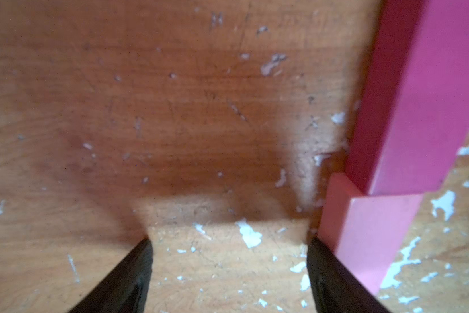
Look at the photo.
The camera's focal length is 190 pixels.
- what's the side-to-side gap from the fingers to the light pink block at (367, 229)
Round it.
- Something like 6 centimetres to the right.
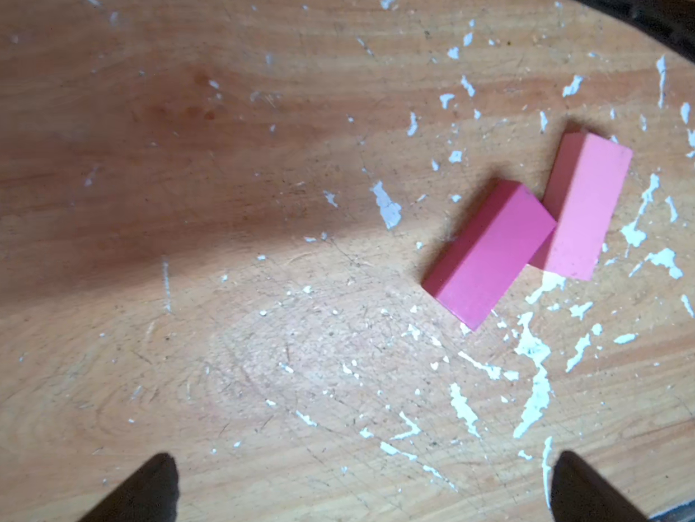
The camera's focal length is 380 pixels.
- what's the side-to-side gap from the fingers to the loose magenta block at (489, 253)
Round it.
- Something like 5 centimetres to the right.
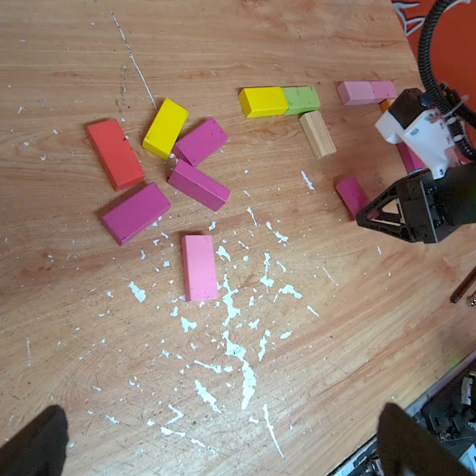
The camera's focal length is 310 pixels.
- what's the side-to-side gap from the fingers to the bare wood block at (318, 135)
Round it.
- Something like 13 centimetres to the right.
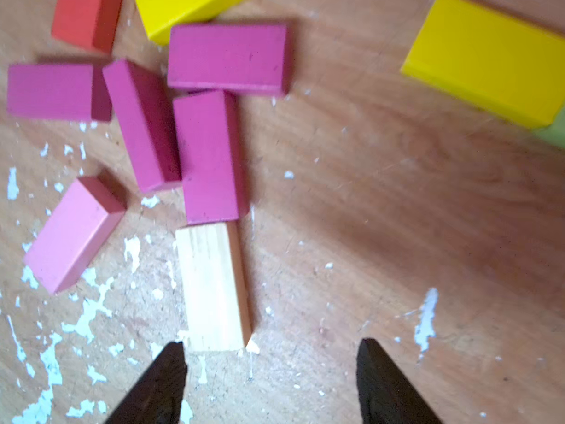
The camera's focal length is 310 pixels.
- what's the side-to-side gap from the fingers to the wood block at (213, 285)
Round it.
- Something like 3 centimetres to the left.
